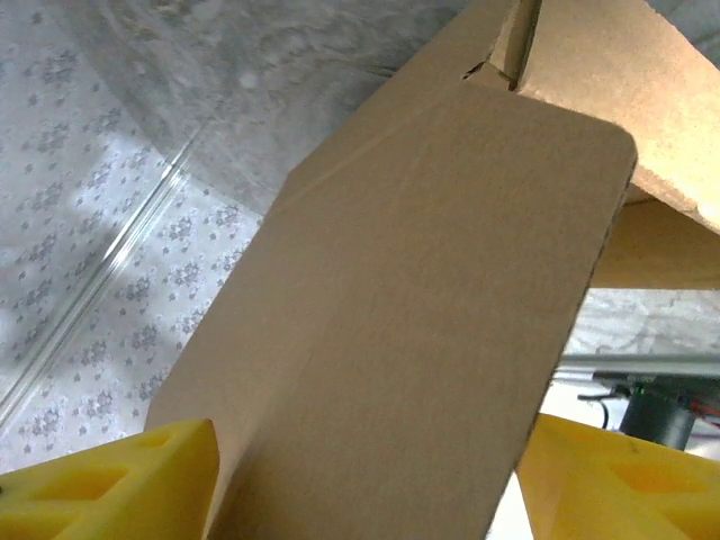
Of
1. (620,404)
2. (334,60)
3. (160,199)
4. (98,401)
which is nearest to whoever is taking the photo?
(334,60)

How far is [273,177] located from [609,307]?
40.1cm

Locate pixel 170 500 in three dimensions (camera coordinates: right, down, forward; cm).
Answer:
(-3.2, 3.8, 7.2)

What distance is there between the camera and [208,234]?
31.72 inches

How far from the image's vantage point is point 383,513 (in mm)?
64

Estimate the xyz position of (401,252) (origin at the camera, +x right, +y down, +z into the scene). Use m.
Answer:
(0.008, -0.003, 0.084)

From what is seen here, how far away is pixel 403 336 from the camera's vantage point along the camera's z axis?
0.076 meters

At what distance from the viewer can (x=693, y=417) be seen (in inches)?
18.95

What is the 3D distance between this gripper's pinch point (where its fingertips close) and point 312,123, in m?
0.320

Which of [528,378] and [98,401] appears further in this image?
[98,401]

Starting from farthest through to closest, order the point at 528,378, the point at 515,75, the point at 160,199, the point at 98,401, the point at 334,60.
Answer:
the point at 160,199
the point at 98,401
the point at 334,60
the point at 515,75
the point at 528,378

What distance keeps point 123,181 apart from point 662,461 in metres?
0.793

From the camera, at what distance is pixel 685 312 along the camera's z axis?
328 mm

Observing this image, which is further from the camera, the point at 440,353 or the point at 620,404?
the point at 620,404

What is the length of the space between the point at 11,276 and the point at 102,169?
0.628 feet

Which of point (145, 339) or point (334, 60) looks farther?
point (145, 339)

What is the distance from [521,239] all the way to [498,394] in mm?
24

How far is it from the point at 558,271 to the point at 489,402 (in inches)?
0.85

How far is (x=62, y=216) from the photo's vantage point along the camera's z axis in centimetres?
62.4

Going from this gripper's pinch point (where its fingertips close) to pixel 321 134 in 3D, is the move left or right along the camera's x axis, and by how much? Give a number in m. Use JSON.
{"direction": "left", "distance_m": 0.036}

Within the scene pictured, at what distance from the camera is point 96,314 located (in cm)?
76.0

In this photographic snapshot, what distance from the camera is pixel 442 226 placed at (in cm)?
8.0

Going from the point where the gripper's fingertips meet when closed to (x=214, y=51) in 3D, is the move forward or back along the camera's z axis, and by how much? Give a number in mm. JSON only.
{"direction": "forward", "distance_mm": 250}

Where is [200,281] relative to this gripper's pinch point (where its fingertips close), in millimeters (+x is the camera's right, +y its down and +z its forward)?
(-290, -15, 695)

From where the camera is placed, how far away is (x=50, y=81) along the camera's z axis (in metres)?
0.491

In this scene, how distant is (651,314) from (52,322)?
83.9 centimetres

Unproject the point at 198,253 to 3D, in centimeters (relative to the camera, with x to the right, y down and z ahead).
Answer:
(-29.6, -3.1, 79.7)
